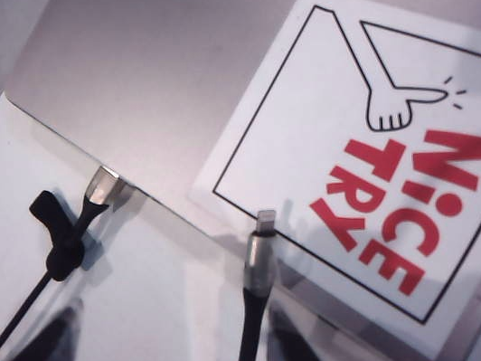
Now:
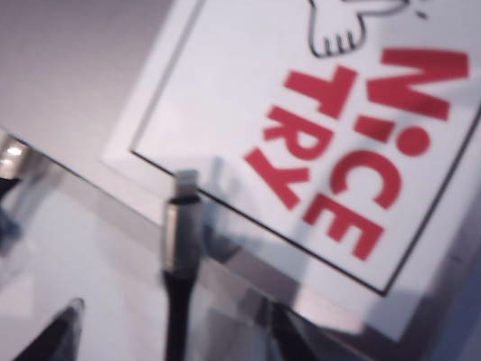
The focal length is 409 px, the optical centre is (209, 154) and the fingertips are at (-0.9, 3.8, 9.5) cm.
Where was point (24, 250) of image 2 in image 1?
[105, 266]
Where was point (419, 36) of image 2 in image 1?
[456, 122]
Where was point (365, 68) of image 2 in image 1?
[412, 143]
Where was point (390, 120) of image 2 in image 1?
[431, 186]
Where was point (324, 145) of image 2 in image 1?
[377, 201]
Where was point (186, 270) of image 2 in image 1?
[264, 290]
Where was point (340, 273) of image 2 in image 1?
[388, 304]
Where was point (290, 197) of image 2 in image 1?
[348, 241]
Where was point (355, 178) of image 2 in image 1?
[402, 230]
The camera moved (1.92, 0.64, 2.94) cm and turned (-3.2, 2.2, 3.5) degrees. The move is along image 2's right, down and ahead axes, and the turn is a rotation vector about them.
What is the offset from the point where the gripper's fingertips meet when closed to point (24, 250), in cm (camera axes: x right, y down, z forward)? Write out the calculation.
In image 1: (105, 266)
Lens distortion: small
Corrected for the turn = (105, 266) rotated by (3.2, -2.2, -3.5) degrees = (96, 249)
Disparity in x = 96 - 24 = 72 px
Pixels from centre = 96 - 209 = -113 px
Depth = (focal length * move right - pixels from centre * move ahead) / disparity = (409 * 1.92 - (-113) * 2.94) / 72 = (785.28 - (-332.22)) / 72 = 1117.5 / 72 = 15.5 cm
Right of the camera = (x - centre x) * depth / focal length = (24 - 209) * 15.5 / 409 = -7.0 cm
Down from the camera = (y - centre y) * depth / focal length = (250 - 154) * 15.5 / 409 = 3.6 cm
From the fingertips = (right, down, depth) - fingertips = (-7.0, 3.6, 15.5) - (-0.9, 3.8, 9.5) = (-6.1, -0.2, 6.0) cm
Would the fingertips close on that exact spot? no
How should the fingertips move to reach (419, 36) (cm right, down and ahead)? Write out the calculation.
In image 1: (456, 122)
Lens distortion: small
Corrected for the turn = (456, 122) rotated by (3.2, -2.2, -3.5) degrees = (434, 85)
Disparity in y = 85 - 36 = 49 px
Pixels from centre = 85 - 154 = -69 px
Depth = (focal length * move down - pixels from centre * move ahead) / disparity = (409 * 0.64 - (-69) * 2.94) / 49 = (261.76 - (-202.86)) / 49 = 464.62 / 49 = 9.5 cm
Right of the camera = (x - centre x) * depth / focal length = (419 - 209) * 9.5 / 409 = 4.9 cm
Down from the camera = (y - centre y) * depth / focal length = (36 - 154) * 9.5 / 409 = -2.7 cm
From the fingertips = (right, down, depth) - fingertips = (4.9, -2.7, 9.5) - (-0.9, 3.8, 9.5) = (5.8, -6.5, 0.0) cm
Would the fingertips close on that exact spot? no
